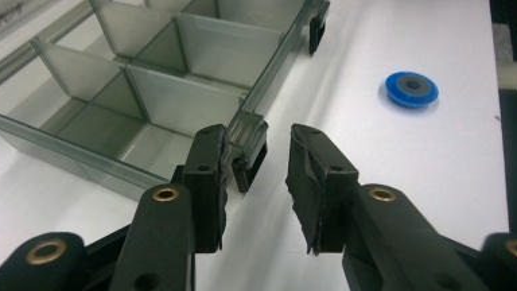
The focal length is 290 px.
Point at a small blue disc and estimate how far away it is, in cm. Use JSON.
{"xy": [411, 90], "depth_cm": 16.9}
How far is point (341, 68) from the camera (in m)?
0.197
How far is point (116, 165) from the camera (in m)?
0.108
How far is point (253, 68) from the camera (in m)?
0.174
